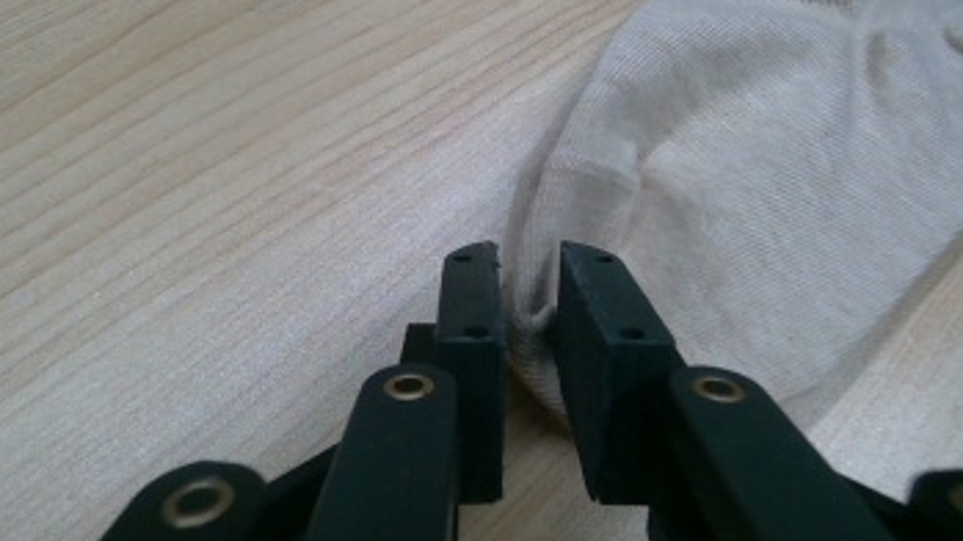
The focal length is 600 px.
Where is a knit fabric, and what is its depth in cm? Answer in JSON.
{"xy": [793, 142], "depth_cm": 11.6}
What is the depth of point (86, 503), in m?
0.103
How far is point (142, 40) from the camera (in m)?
0.150
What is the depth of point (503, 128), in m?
0.142
